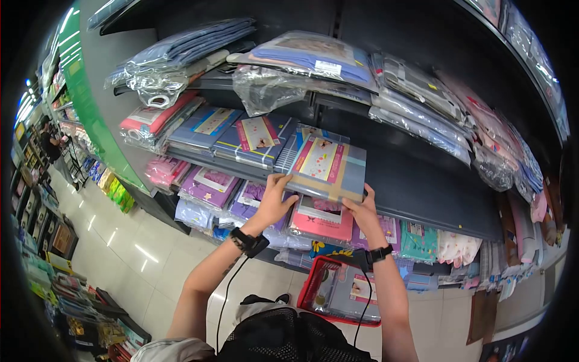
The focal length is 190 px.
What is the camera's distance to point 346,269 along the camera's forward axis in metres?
0.81

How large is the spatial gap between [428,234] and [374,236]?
68.8cm

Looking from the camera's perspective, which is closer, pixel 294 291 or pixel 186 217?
pixel 186 217

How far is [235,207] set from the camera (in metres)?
0.85

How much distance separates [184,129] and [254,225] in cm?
55.2

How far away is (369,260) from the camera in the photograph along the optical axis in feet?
1.44

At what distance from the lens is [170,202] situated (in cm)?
117.1

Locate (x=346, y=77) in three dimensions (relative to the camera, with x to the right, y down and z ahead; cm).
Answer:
(9.8, -19.2, 29.1)

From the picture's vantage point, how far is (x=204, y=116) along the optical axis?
745 millimetres

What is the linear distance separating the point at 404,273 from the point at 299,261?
792 millimetres

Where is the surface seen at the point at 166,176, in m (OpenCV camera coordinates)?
(-0.703, -0.032, 0.854)

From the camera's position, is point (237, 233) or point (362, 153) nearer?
point (237, 233)

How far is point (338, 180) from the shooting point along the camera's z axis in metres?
0.56

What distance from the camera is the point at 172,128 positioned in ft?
2.20

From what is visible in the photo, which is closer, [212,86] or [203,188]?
[212,86]

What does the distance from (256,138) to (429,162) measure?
763 mm

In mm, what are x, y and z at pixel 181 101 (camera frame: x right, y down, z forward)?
(-527, -381, 704)

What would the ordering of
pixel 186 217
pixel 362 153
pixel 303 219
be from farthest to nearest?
pixel 186 217 → pixel 303 219 → pixel 362 153

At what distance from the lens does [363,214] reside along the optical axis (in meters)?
0.47

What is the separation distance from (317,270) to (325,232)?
0.41 m

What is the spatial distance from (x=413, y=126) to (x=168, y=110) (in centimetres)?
89.9

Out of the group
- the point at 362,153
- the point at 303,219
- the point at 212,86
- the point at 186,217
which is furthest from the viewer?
the point at 186,217

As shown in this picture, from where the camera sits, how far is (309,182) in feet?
1.78
